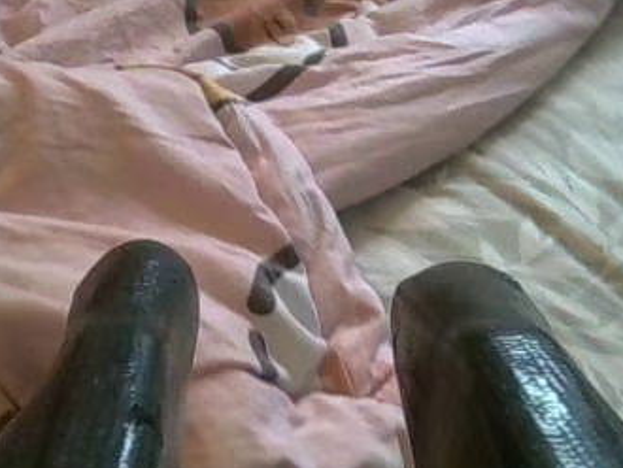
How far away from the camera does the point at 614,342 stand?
0.38m

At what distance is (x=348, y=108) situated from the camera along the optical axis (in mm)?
421

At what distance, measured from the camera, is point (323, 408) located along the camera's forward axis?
0.29m

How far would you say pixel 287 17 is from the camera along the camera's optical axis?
1.784 ft

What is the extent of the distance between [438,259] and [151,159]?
165 millimetres

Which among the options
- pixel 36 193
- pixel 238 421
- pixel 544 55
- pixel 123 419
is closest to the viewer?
pixel 123 419

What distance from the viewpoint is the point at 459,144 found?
46.0 cm

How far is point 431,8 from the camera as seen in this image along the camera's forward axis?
0.53 meters

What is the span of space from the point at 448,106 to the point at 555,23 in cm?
13.8

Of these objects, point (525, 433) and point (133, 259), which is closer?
point (525, 433)

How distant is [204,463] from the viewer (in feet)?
0.81

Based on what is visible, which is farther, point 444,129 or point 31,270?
point 444,129

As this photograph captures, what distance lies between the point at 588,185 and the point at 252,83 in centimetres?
20.3

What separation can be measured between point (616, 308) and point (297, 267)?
17.0 centimetres

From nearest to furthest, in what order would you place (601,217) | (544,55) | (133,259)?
(133,259)
(601,217)
(544,55)

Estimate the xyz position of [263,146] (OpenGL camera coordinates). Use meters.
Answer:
(-0.023, 0.040, -0.354)

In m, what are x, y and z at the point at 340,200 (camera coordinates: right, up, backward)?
(0.014, 0.017, -0.402)

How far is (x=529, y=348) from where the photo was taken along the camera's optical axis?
2.90 inches

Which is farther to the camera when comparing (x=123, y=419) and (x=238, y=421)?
(x=238, y=421)

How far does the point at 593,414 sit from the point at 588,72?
0.53m

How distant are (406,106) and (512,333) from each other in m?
0.37

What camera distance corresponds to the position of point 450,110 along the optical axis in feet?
1.48

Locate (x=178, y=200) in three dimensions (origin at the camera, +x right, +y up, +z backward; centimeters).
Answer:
(-5.5, 1.3, -31.2)
